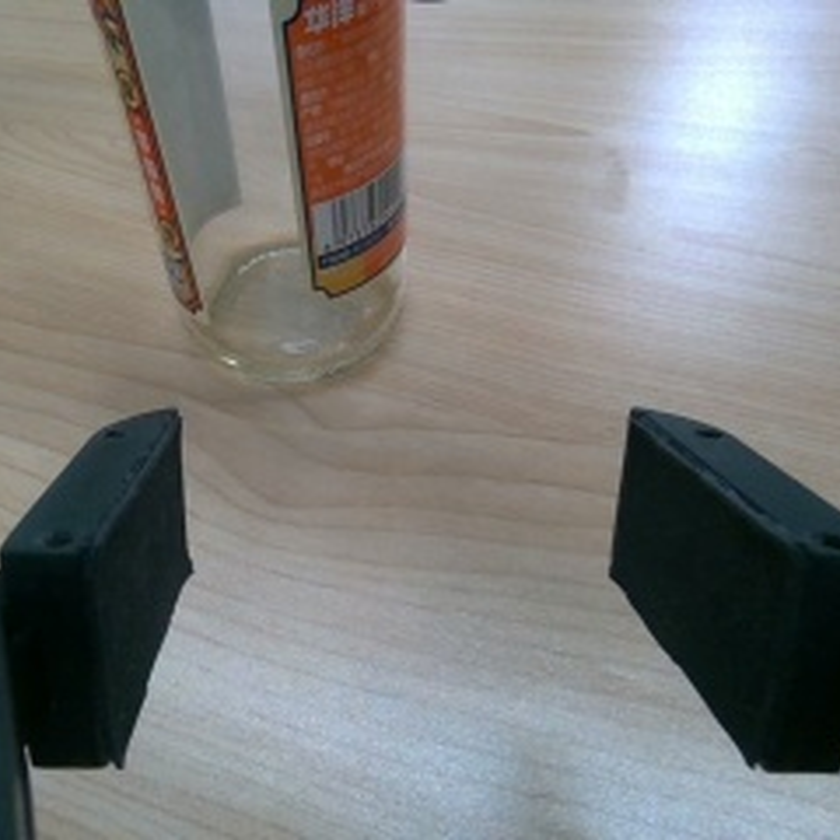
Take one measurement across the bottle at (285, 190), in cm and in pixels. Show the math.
Real span: about 5.5 cm
Endpoints: (148, 190), (404, 190)
Span in pixels = 404 - 148 = 256 px
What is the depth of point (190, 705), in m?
0.14
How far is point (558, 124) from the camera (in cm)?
27.3
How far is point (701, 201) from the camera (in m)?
0.23
